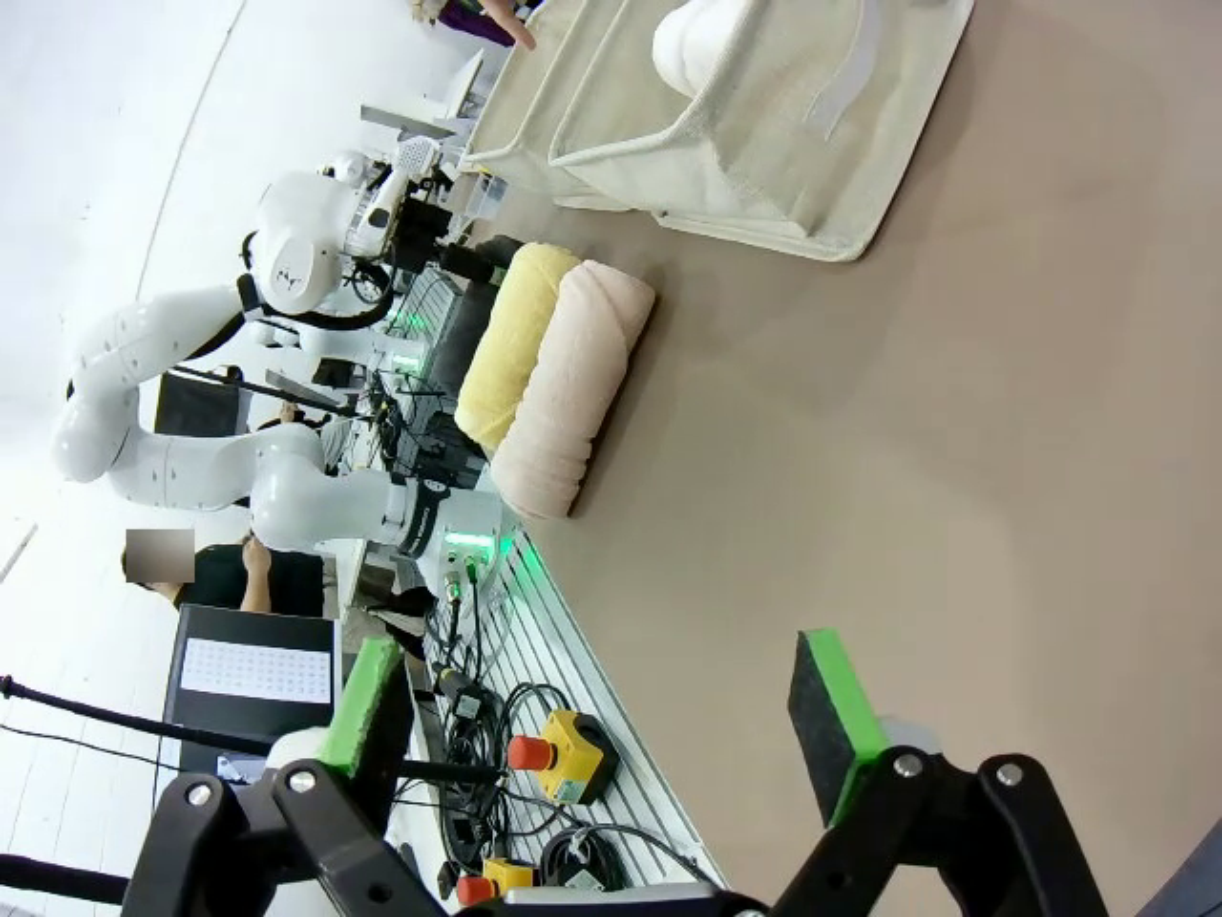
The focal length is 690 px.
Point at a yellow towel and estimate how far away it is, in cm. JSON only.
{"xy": [506, 354], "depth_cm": 67.6}
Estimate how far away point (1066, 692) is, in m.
0.209
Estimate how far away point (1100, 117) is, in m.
0.232
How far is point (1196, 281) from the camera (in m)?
0.189
